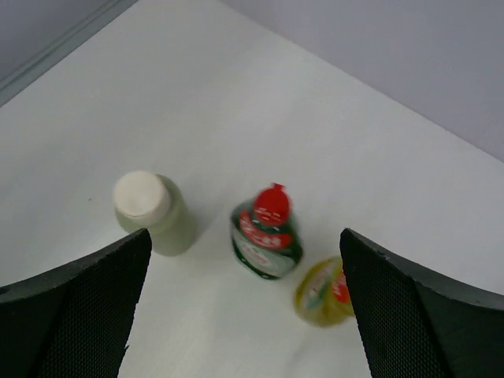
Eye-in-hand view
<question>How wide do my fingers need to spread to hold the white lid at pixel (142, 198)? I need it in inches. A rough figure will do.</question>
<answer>Looks like 2 in.</answer>
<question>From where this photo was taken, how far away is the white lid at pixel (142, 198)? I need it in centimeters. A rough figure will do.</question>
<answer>28 cm, roughly.</answer>
